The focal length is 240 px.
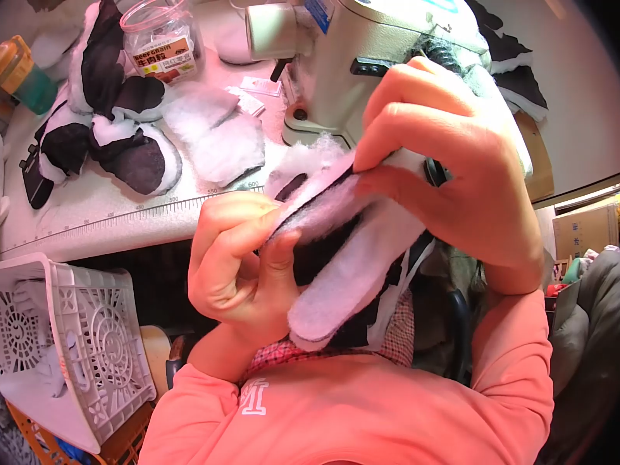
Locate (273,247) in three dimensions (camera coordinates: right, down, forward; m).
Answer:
(-0.018, 0.007, 0.117)

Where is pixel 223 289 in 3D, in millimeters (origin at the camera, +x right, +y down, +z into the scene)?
(-46, 31, 118)

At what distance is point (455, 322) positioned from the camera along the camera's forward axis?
388 mm

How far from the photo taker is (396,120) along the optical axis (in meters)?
0.08

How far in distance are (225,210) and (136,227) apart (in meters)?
0.21

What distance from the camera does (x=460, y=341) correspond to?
37.0 cm

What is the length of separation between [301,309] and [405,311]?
0.38m

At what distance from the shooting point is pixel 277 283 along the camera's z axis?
0.13m

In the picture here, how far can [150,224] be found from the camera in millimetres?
245

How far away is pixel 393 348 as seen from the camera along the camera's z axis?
0.37 meters

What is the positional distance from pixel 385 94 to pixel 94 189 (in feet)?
1.20

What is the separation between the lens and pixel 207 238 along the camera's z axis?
11.9 centimetres

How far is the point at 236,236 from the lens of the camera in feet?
0.37

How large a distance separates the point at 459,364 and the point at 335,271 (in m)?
0.47

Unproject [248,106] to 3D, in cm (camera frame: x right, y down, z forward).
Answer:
(-8.0, -17.0, 28.0)

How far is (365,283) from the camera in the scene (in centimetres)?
13.5
